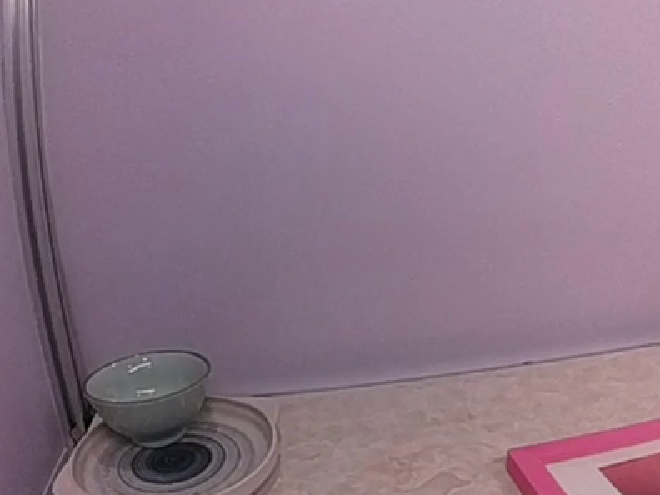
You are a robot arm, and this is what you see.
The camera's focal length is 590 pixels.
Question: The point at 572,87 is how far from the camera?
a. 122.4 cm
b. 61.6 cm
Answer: b. 61.6 cm

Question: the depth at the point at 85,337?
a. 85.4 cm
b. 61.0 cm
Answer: b. 61.0 cm

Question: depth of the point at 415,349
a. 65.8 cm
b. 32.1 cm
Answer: a. 65.8 cm

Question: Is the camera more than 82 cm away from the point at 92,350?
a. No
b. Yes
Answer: a. No

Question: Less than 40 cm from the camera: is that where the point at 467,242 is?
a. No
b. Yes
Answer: a. No

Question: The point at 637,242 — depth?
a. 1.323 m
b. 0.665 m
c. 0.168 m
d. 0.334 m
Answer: b. 0.665 m

